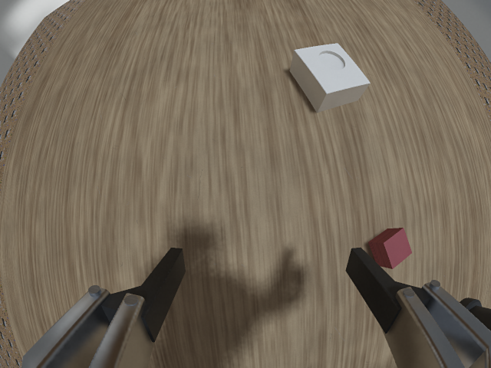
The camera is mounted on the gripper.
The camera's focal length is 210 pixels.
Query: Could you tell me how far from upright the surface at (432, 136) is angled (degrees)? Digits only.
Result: 90
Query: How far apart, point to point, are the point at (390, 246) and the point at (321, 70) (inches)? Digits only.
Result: 6.5
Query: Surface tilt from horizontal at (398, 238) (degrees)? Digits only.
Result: 1
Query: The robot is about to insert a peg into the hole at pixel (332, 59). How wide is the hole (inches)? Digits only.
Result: 1.1
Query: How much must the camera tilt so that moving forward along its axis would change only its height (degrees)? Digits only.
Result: 13
